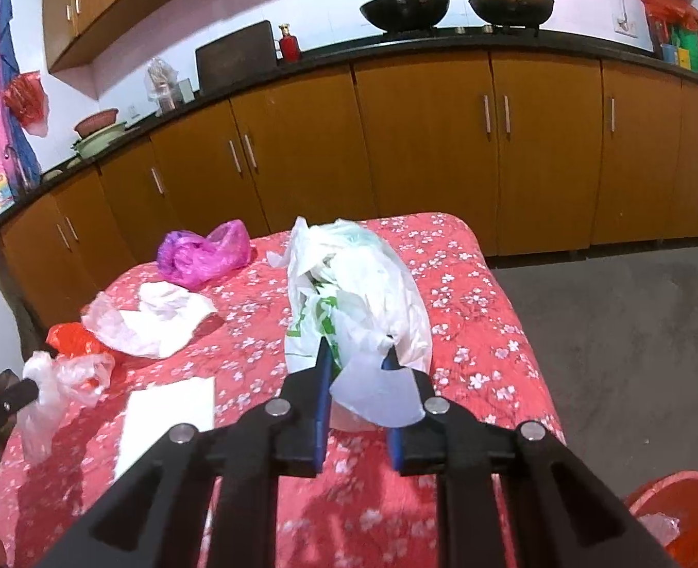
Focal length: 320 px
farther from camera: the spot at (x=530, y=206) or the spot at (x=432, y=292)?
(a) the spot at (x=530, y=206)
(b) the spot at (x=432, y=292)
-> (a)
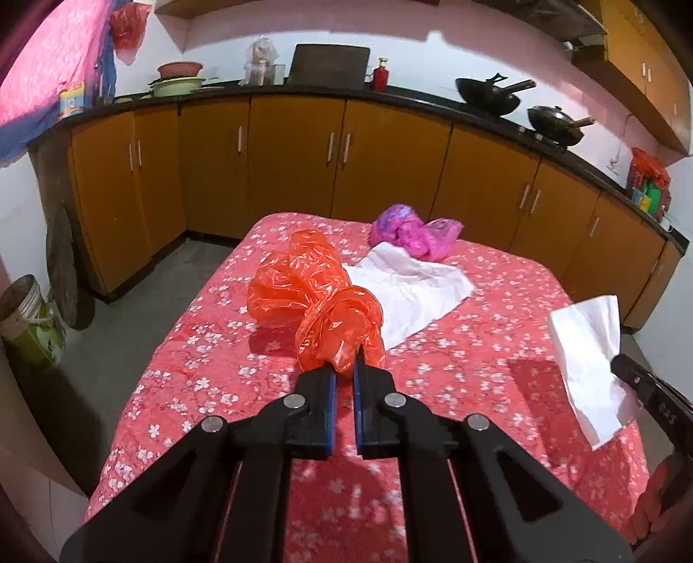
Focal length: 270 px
farther from camera: the spot at (x=144, y=398) or the spot at (x=483, y=453)?
(a) the spot at (x=483, y=453)
(b) the spot at (x=144, y=398)
-> (b)
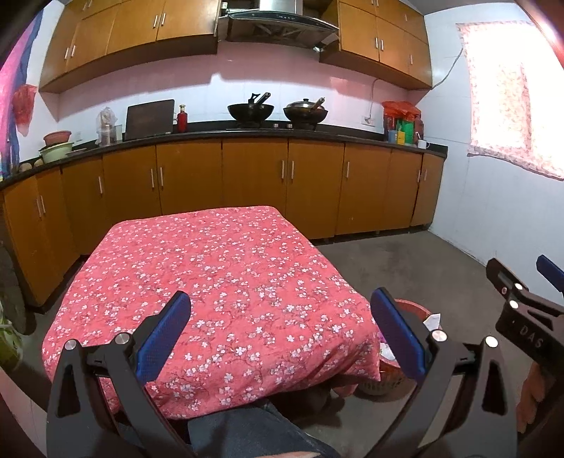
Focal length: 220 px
farther from camera: the spot at (x=360, y=340) or the spot at (x=239, y=355)?
(a) the spot at (x=360, y=340)
(b) the spot at (x=239, y=355)
-> (a)
